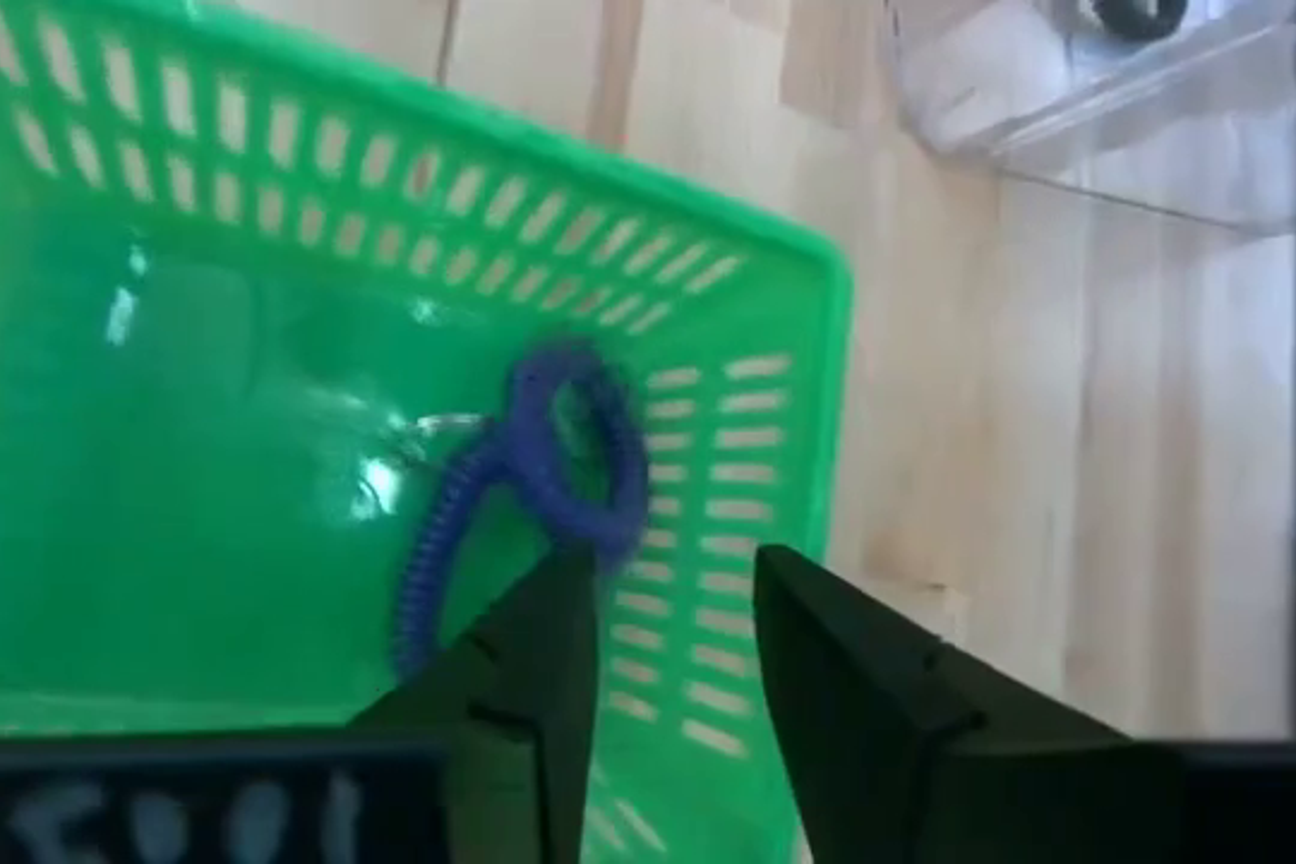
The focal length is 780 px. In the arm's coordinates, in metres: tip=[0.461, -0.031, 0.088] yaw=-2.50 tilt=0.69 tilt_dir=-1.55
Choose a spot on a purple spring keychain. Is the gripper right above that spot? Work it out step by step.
Purple spring keychain: pixel (538, 481)
Where the gripper would land: (528, 580)
Offset right in the picture ≈ -0.003 m
Offset up in the picture ≈ 0.020 m
Picture right, in the arm's axes = (cos(yaw), sin(yaw)) = (cos(-2.50), sin(-2.50)) = (-0.801, -0.598)
Picture up, in the arm's axes = (-sin(yaw), cos(yaw)) = (0.598, -0.801)
Move = offset right × picture right + offset up × picture up = -0.003 × (-0.801, -0.598) + 0.020 × (0.598, -0.801) = (0.014, -0.014) m
Target = tip + move = (0.461, -0.031) + (0.014, -0.014) = (0.475, -0.045) m
Distance to move = √(0.014² + (-0.014)²) = 0.01980 m
Lined up (within 0.02 m)? 0.01980 < 0.02, so yes
